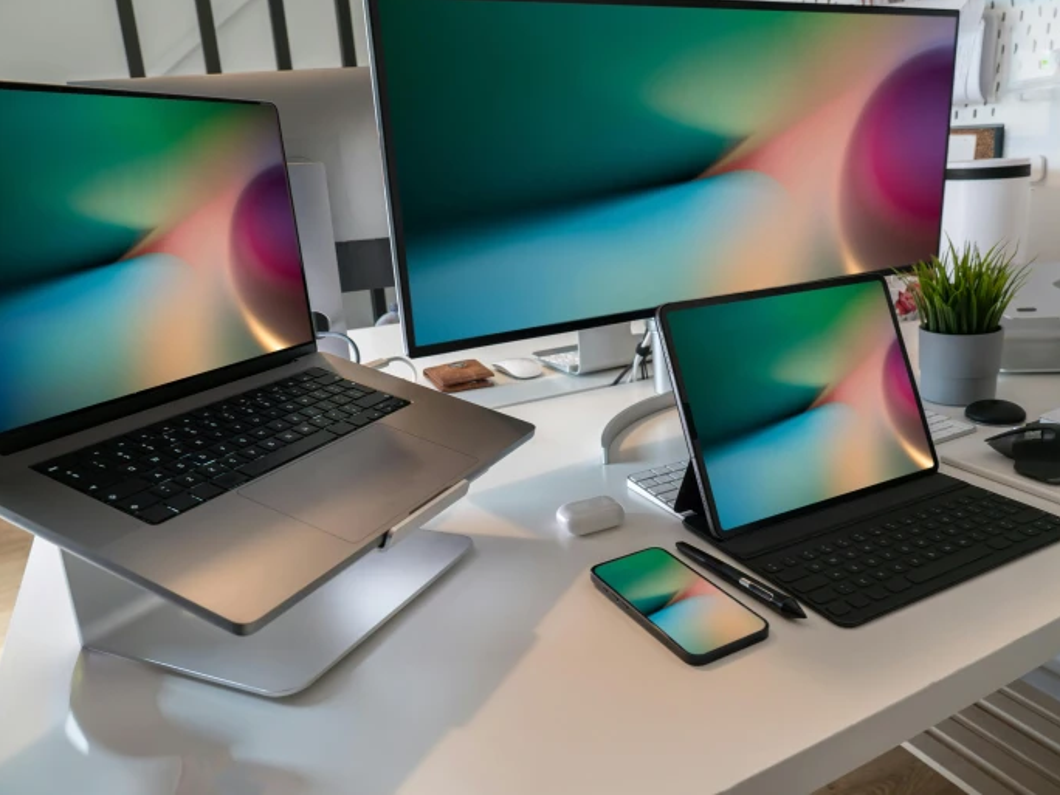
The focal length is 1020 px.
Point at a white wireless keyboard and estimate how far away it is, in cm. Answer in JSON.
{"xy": [671, 473], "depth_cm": 94.2}
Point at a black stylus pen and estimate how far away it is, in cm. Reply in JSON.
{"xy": [744, 581], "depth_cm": 74.6}
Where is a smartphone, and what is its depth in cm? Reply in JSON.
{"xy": [679, 606], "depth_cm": 72.6}
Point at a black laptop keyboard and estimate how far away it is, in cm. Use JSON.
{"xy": [219, 443], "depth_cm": 77.1}
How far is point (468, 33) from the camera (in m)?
0.854
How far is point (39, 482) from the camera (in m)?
0.677
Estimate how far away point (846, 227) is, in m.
1.119
